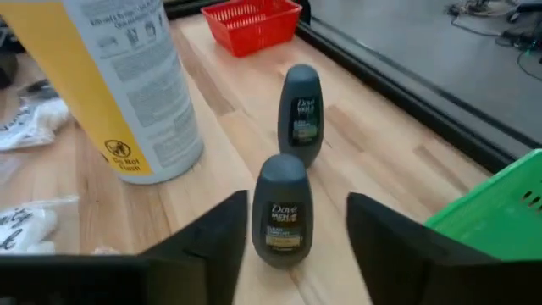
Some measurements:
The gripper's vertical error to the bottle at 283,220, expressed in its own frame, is 0.05 metres down.
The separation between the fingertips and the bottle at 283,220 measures 0.07 metres.
